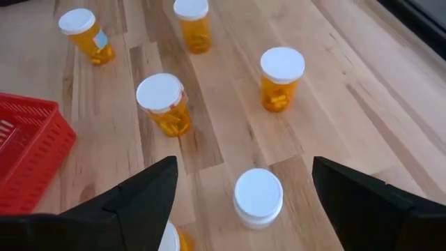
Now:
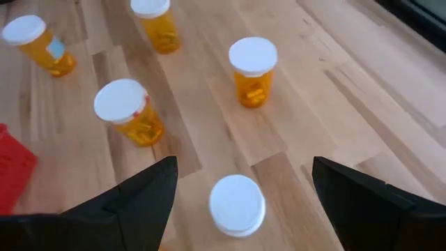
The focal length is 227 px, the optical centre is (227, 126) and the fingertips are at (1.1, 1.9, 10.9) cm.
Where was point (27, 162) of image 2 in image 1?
[68, 138]
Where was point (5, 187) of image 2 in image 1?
[51, 157]
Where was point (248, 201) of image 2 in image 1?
[269, 192]
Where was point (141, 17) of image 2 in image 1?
[181, 19]
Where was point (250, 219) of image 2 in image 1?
[270, 208]
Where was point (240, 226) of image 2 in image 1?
[261, 212]
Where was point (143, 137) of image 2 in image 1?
[172, 128]
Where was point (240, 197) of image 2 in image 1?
[263, 188]
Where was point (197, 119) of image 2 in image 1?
[222, 117]
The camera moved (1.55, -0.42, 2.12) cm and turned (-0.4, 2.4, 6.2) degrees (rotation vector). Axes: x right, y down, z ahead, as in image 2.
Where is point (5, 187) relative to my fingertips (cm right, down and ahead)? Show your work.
In image 1: (51, 157)
Lens distortion: small
Corrected for the turn = (51, 157) rotated by (0.4, -2.4, -6.2) degrees = (40, 176)
Disparity in x = 40 - 5 = 35 px
Pixels from centre = 40 - 227 = -187 px
Depth = (focal length · move right - pixels from centre · move ahead) / disparity = (227 · 1.55 - (-187) · 2.12) / 35 = (351.85 - (-396.44)) / 35 = 748.29 / 35 = 21.4 cm
Right of the camera ≈ -21.2 cm
Down from the camera ≈ 5.9 cm
From the fingertips = (right, down, depth) - fingertips = (-21.2, 5.9, 21.4) - (1.1, 1.9, 10.9) = (-22.3, 4.0, 10.5) cm
Is that point where the fingertips would close? no
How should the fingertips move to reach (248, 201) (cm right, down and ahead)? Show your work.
In image 1: (269, 192)
Lens distortion: small
Corrected for the turn = (269, 192) rotated by (0.4, -2.4, -6.2) degrees = (266, 185)
Disparity in x = 266 - 248 = 18 px
Pixels from centre = 266 - 227 = 39 px
Depth = (focal length · move right - pixels from centre · move ahead) / disparity = (227 · 1.55 - 39 · 2.12) / 18 = (351.85 - 82.68) / 18 = 269.17 / 18 = 15.0 cm
Right of the camera = (x - centre x) · depth / focal length = (248 - 227) · 15.0 / 227 = 1.4 cm
Down from the camera = (y - centre y) · depth / focal length = (201 - 126) · 15.0 / 227 = 5.0 cm
From the fingertips = (right, down, depth) - fingertips = (1.4, 5.0, 15.0) - (1.1, 1.9, 10.9) = (0.3, 3.1, 4.1) cm
Is that point where the fingertips would close? no
